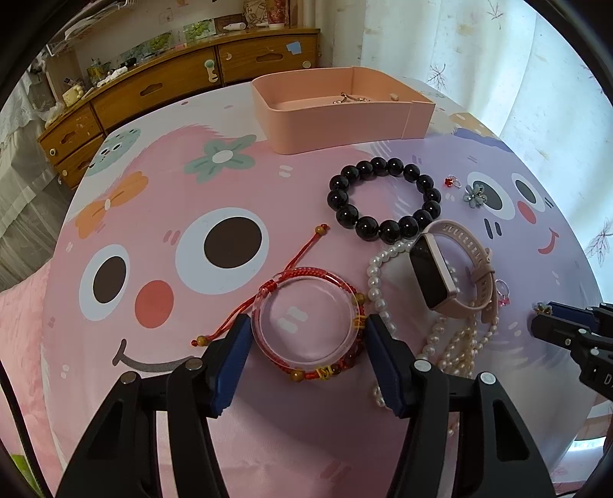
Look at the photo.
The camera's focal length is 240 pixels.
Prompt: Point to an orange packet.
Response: orange packet not found

Prompt: Find the wooden dresser. Give the pixel, then the depth in millimeters.
Response: x=172, y=84, 528 millimeters

Prompt: Given 300 millimeters, is the peach tray nearer the camera than that? Reply YES or NO.
Response: YES

